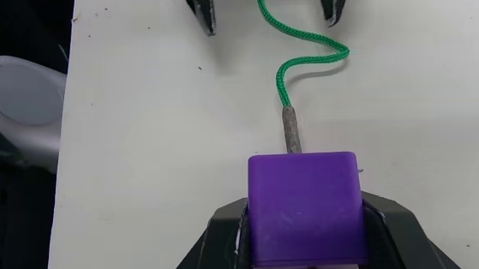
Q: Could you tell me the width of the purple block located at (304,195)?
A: Probably around 0.028 meters.
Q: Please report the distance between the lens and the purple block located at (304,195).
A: Its depth is about 0.084 meters.
